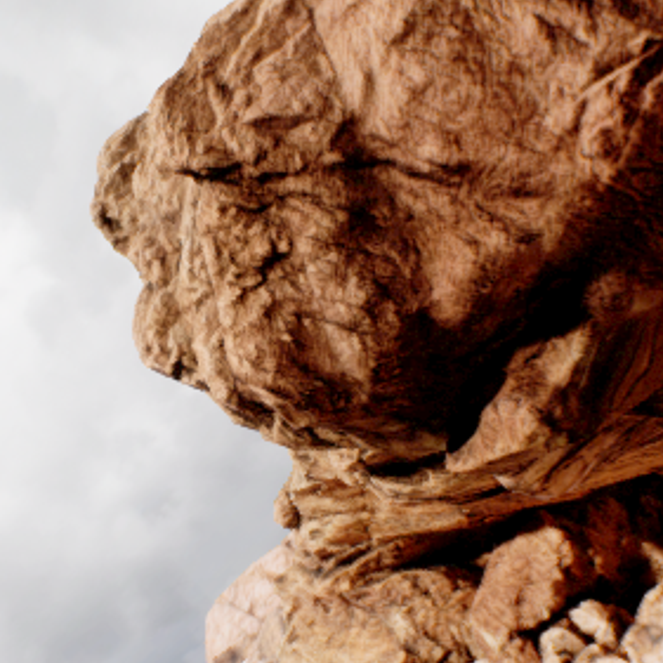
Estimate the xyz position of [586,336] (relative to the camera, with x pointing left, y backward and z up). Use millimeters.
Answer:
(-5921, -19766, -201)

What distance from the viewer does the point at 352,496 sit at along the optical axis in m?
59.4

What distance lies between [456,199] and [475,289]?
2.17 m

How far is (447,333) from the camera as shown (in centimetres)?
2032

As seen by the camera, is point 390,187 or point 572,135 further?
point 390,187

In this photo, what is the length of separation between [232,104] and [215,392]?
8303 mm

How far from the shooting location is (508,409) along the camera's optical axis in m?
20.7

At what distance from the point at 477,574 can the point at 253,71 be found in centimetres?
5160

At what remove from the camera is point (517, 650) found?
50.9 metres

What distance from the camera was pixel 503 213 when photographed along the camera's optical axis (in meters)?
18.6

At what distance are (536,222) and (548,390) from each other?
4455 millimetres

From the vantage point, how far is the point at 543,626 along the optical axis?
51.9 m

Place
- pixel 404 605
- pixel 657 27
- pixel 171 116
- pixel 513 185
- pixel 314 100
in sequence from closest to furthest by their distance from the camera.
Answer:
pixel 657 27
pixel 513 185
pixel 314 100
pixel 171 116
pixel 404 605

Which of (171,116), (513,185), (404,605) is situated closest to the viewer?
(513,185)

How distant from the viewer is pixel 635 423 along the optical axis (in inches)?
1018

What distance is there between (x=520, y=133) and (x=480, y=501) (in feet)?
118

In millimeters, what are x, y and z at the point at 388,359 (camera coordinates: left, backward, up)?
(-1334, -20439, -803)

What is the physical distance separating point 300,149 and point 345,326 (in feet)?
15.4

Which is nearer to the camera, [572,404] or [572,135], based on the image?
[572,135]

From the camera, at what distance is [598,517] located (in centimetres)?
5771

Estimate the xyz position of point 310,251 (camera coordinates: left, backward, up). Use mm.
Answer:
(694, -20345, 2063)

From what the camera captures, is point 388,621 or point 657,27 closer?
point 657,27

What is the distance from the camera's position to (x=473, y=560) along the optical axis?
208 feet
